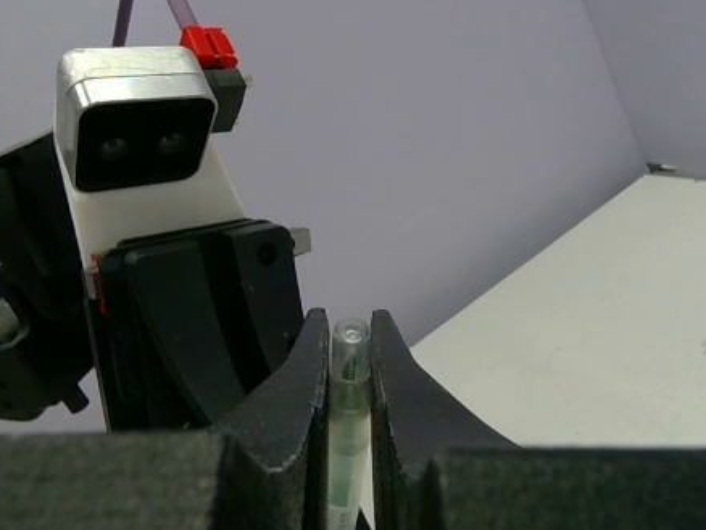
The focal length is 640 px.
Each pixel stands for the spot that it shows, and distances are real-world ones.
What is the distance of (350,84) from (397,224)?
184mm

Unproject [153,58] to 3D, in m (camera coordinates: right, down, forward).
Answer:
(-0.058, -0.060, 0.181)

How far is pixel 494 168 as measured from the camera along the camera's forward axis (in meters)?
0.84

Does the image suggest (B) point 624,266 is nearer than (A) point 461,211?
Yes

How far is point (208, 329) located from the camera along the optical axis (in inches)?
7.35

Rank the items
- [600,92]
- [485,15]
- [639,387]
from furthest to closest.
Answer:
1. [600,92]
2. [485,15]
3. [639,387]

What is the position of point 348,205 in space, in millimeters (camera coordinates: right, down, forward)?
(-5, -74, 782)

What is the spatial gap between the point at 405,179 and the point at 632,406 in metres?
0.39

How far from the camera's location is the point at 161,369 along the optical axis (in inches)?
7.01

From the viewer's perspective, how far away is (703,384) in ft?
1.66

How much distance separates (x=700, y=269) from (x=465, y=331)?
0.852ft

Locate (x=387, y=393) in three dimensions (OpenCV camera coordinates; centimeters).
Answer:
(0.5, 1.9, 9.6)

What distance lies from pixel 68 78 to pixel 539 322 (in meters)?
0.60

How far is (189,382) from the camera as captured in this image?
0.18 m

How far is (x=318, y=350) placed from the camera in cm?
11.8

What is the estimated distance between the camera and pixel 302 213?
2.506ft

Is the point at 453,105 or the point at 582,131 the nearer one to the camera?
the point at 453,105

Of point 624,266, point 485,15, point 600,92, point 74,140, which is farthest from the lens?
point 600,92

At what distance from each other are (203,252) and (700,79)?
730mm

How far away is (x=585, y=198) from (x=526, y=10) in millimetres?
276

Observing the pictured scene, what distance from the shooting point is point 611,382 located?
560 mm

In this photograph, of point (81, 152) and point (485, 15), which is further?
point (485, 15)

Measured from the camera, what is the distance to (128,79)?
0.17 m
